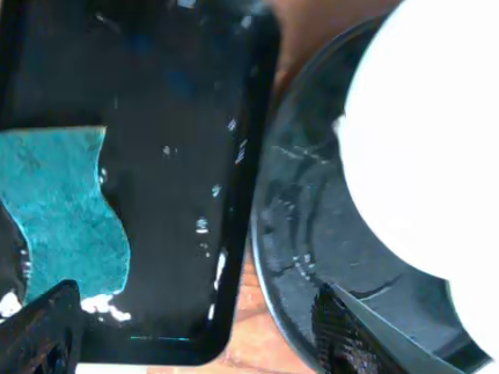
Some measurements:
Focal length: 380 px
Question: Left or right: which lateral move takes the gripper toward the green sponge @ (45, 158)?
Options: right | left
Answer: left

Question: Relative to the tray @ (134, 52), tell me if the green sponge @ (45, 158) is right or left in the image.
Options: left | right
Answer: left

Question: When the tray @ (134, 52) is moved to the green sponge @ (45, 158), is the motion up or down in the image?
Options: up | down
Answer: down

